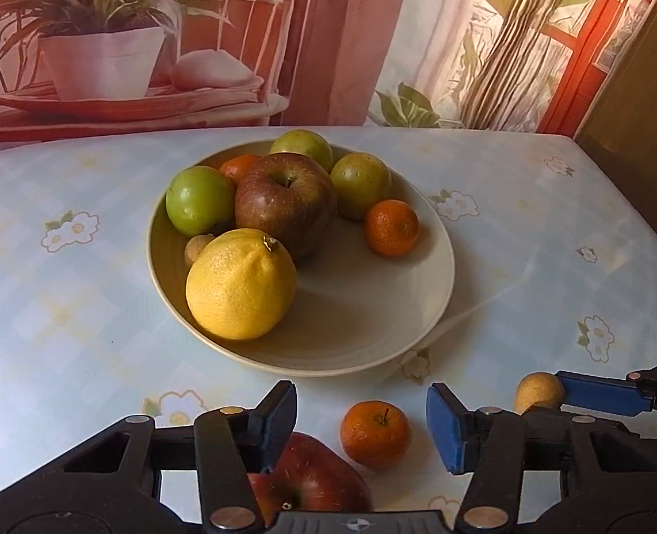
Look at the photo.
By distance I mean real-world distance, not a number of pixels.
The direct distance between point (146,274) and point (519,100) works out to 55.4 centimetres.
Point (146,274) sits 25.6 centimetres from the camera.
The segment joining point (457,227) and point (526,109) has a length of 36.3 centimetres.
The distance from the camera to point (519,100) comes out to 55.5 centimetres.
Measured from the camera, point (214,381) is 22.2 centimetres away.
The estimated depth of point (526,109) from the camera is 56.6 centimetres.
In this photo, of point (457,227) and point (365,257), the more distant one is point (457,227).
